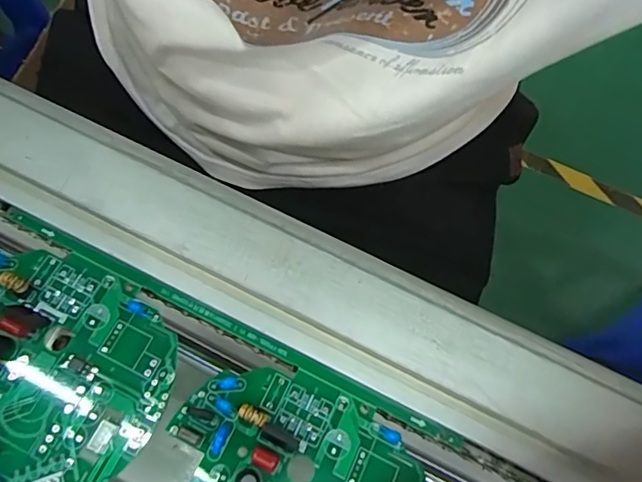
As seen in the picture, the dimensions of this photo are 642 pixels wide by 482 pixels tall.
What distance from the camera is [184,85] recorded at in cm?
30.8

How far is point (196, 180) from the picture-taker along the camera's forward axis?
0.21 m

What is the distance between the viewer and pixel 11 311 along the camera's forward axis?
0.634 ft

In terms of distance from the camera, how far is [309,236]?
8.41 inches

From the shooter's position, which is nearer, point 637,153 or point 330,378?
point 330,378

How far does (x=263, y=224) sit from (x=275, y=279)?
0.02 m

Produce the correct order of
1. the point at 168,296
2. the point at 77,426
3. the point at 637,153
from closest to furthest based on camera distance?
the point at 77,426, the point at 168,296, the point at 637,153

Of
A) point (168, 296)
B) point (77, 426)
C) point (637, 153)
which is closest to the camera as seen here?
point (77, 426)

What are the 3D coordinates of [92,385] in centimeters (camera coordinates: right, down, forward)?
(-8.6, 5.5, 19.6)

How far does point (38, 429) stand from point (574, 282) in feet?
3.40

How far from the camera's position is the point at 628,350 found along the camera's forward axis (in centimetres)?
81.7

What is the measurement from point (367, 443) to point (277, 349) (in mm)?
49

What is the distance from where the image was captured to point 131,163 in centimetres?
21.5

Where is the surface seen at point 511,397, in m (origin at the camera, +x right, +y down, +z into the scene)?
(0.071, 0.058, 0.197)

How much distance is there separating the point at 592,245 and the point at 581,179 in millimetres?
146

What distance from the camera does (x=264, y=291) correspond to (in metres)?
0.20

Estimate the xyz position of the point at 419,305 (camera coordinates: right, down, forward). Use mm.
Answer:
(39, 25, 206)

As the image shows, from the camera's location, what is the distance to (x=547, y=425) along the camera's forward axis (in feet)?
0.64

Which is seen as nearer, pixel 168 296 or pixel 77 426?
pixel 77 426

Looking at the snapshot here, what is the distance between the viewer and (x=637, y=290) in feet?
3.35

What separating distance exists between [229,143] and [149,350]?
0.601 ft

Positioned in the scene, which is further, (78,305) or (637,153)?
(637,153)

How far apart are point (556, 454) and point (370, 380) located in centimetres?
7.0
